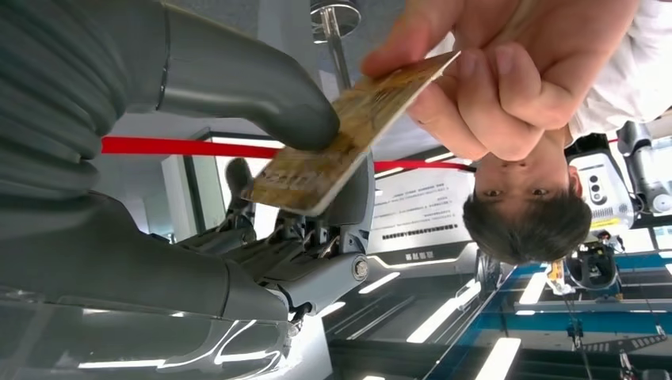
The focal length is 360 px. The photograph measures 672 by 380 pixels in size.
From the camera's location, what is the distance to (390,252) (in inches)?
317.79

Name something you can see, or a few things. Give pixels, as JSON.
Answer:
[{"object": "ID card", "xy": [349, 134]}]
